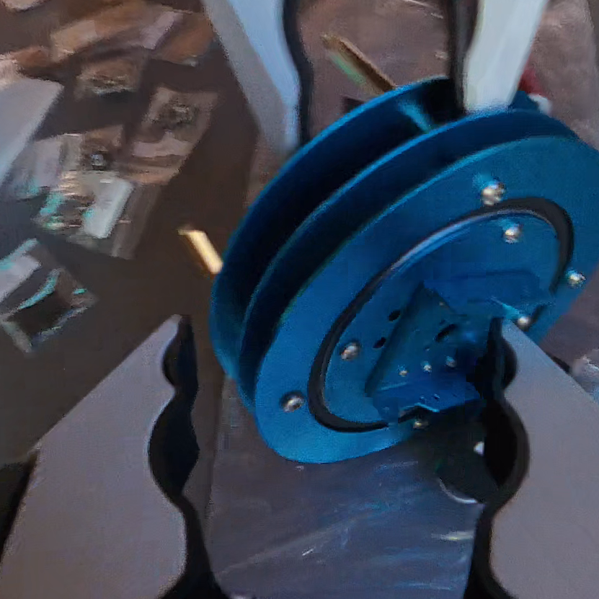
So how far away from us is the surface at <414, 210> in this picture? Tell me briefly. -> Maybe 121 millimetres.
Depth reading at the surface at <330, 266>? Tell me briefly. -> Somewhere near 121 millimetres.
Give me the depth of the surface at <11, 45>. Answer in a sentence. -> The camera is 401 millimetres from the surface at <11, 45>.
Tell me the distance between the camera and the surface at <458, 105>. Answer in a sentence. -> That's 132 millimetres.
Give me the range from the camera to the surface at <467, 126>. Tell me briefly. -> Roughly 122 millimetres from the viewpoint.
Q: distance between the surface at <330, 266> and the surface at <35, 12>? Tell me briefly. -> Around 381 millimetres.
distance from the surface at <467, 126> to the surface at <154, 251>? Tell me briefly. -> Just about 195 millimetres.
